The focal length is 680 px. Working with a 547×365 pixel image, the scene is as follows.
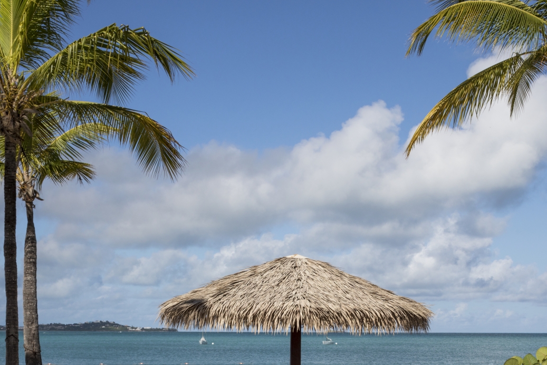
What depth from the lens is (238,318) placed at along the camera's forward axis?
27.6ft

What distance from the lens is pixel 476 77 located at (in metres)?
9.27

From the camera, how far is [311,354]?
56577 mm

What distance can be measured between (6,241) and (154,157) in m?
2.13

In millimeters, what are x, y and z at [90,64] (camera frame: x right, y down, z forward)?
(-2150, -1382, 8186)

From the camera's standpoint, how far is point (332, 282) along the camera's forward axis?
28.9 feet

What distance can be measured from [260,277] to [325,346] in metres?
67.0

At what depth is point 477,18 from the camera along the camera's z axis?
344 inches

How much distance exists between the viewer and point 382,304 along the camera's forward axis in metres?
8.74

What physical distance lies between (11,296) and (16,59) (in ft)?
9.38

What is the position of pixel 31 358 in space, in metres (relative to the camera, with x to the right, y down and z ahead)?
(-3.28, 2.39, 9.26)

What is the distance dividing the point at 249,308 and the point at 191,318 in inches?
35.5

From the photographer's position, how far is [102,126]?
1027cm

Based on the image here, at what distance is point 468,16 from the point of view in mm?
8691

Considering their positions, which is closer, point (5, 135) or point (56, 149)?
point (5, 135)

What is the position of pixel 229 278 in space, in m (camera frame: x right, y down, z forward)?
(-0.59, 1.31, 9.21)

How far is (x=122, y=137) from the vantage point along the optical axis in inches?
356

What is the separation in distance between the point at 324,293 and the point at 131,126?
10.8ft

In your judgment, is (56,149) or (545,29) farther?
(56,149)

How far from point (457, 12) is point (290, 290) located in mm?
4129
